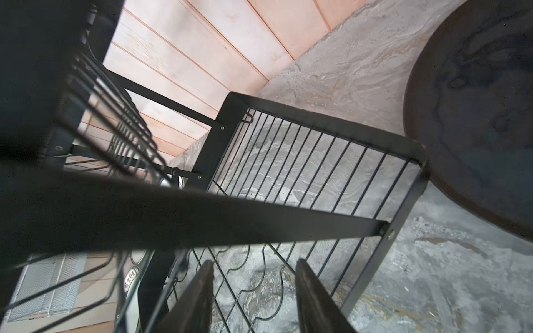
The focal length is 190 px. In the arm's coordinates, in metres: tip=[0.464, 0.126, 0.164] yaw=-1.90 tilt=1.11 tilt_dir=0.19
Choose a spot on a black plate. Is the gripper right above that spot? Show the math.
Black plate: at (469, 101)
Going straight down, the gripper lands at: (251, 269)
Offset right in the image ≈ 0.118 m
Offset up in the image ≈ 0.114 m
Image right, in the arm's axes = (cos(yaw), sin(yaw)) = (cos(-1.90), sin(-1.90)) = (-0.323, -0.946)
Image up, in the arm's axes = (-sin(yaw), cos(yaw)) = (0.946, -0.323)
Move = offset right × image right + offset up × image up = 0.118 × (-0.323, -0.946) + 0.114 × (0.946, -0.323) = (0.070, -0.148) m
New position = tip + move = (0.464, 0.126) + (0.070, -0.148) = (0.534, -0.022) m
Length of the move = √(0.070² + (-0.148)²) = 0.164 m
Lined up (within 0.02 m)? 0.164 ≥ 0.02, so no
